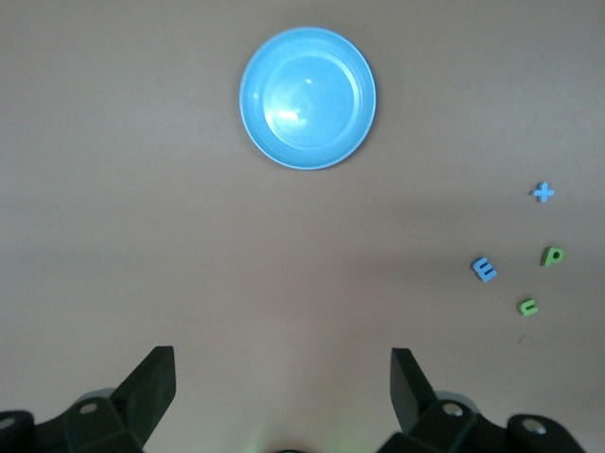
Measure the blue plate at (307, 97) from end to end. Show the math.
Real span ≈ 20.1 cm
Edge pixels: (307, 27), (307, 170)
Apparent span = 170 - 27 = 143 px
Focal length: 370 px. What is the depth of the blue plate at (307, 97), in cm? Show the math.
Depth = focal length * real span / apparent span = 370 * 20.1 / 143 = 52.0 cm
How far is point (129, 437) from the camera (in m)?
0.086
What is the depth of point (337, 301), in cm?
61.5
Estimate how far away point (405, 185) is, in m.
0.573
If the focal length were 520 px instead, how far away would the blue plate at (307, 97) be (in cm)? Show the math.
Depth = focal length * real span / apparent span = 520 * 20.1 / 143 = 73.1 cm
